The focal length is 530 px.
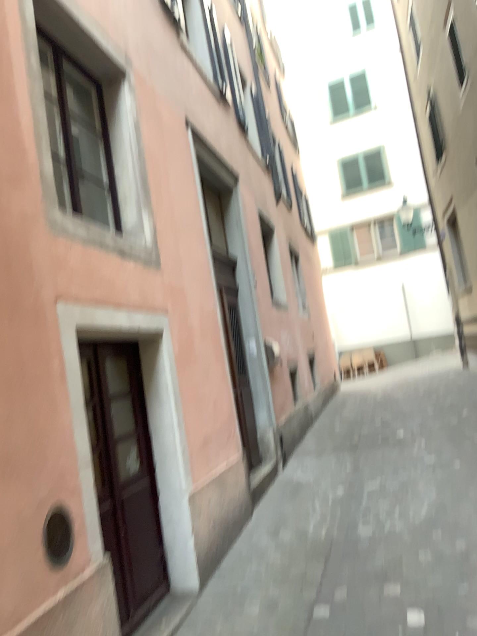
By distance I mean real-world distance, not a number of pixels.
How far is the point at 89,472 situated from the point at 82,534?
0.85ft

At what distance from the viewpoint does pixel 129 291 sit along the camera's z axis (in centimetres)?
312

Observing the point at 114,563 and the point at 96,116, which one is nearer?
the point at 114,563

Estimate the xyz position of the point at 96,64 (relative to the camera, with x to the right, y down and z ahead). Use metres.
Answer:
(-0.95, -1.68, 3.56)

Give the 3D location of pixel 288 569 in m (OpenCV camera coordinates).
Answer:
(0.32, 1.68, 3.54)

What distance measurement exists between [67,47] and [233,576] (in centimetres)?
347

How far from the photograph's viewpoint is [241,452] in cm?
486

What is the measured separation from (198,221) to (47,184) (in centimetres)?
229

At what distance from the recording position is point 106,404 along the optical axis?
310cm

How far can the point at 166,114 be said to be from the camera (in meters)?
4.43

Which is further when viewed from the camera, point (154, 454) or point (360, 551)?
point (360, 551)

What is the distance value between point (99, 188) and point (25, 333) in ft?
6.43

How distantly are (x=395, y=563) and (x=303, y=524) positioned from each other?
1.02m

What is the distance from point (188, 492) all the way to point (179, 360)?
34.3 inches

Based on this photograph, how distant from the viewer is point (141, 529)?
10.4ft

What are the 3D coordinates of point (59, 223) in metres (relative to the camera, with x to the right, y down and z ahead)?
(-0.85, -0.44, 2.52)

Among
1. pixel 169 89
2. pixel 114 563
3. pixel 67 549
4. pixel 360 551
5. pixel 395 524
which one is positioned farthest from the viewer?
pixel 169 89

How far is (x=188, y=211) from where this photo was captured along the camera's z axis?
4.48 meters

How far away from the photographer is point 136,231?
11.5 feet

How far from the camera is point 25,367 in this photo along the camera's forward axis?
6.81ft

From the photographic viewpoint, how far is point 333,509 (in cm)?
455

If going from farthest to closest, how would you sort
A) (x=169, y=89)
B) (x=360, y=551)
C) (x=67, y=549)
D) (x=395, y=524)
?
1. (x=169, y=89)
2. (x=395, y=524)
3. (x=360, y=551)
4. (x=67, y=549)
